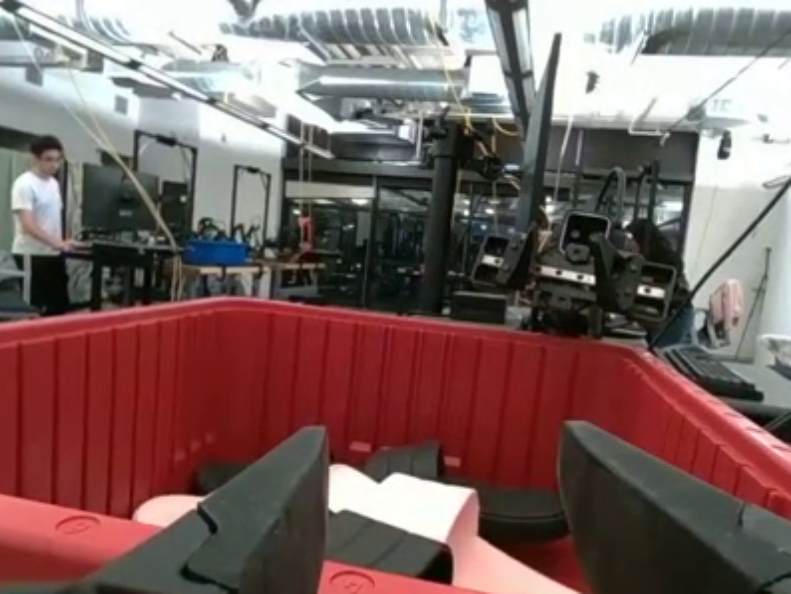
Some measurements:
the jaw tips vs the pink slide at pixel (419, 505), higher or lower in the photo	Higher.
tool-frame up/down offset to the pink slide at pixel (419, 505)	Down 232 mm.
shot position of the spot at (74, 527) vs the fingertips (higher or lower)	Lower.
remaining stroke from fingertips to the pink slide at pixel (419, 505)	313 mm.
